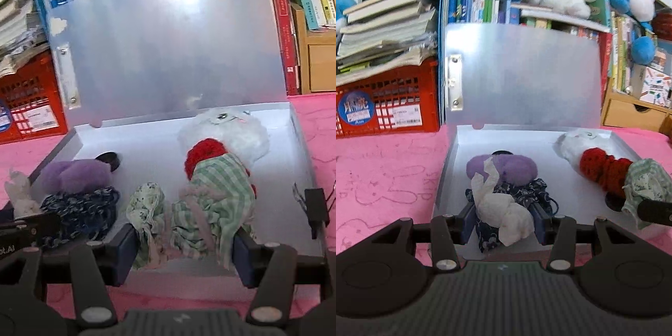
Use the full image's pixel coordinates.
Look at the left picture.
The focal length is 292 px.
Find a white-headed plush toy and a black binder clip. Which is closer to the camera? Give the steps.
White-headed plush toy: at (225, 135), depth ~ 28.3 cm
Black binder clip: at (317, 205), depth ~ 18.4 cm
Depths: 18.4 < 28.3
Closer to the camera: black binder clip
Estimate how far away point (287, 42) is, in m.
0.347
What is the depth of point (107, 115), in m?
0.401
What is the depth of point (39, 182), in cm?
31.6
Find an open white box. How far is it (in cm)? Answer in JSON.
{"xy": [303, 154], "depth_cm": 24.0}
